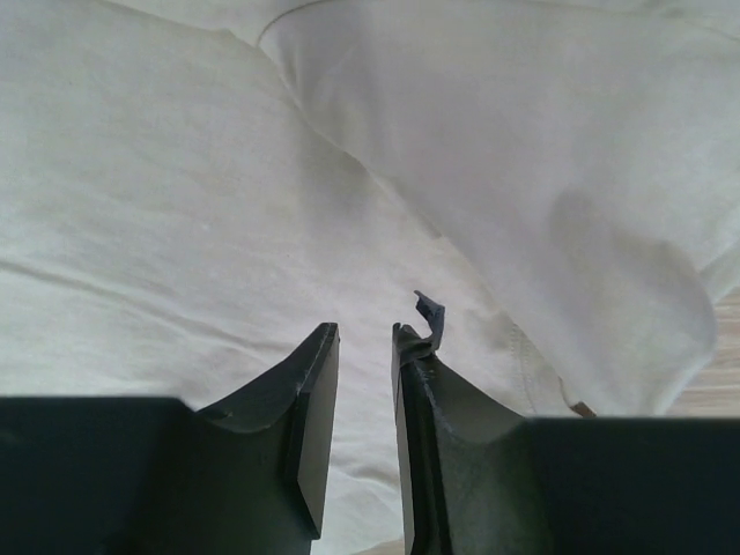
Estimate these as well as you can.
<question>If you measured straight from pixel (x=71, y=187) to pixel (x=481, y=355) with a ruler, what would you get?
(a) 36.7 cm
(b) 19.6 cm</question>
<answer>b</answer>
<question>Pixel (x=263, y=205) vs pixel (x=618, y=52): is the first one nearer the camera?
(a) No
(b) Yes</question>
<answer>a</answer>
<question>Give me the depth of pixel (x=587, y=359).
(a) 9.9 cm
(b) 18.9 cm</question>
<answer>b</answer>
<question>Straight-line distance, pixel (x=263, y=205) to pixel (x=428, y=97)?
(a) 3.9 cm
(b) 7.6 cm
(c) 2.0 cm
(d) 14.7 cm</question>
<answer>b</answer>
